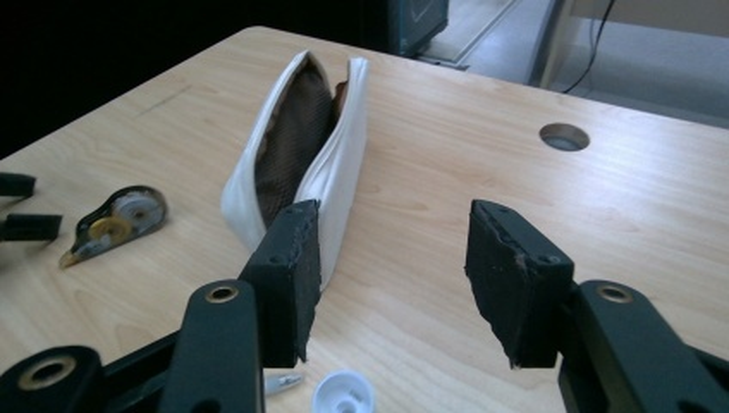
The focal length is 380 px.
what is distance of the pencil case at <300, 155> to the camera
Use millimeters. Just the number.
303
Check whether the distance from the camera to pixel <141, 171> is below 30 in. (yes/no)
Yes.
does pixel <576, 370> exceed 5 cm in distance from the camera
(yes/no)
Yes.
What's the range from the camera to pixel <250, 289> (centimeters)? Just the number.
6.9
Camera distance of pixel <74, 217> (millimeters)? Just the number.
367
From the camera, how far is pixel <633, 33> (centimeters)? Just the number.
185.9
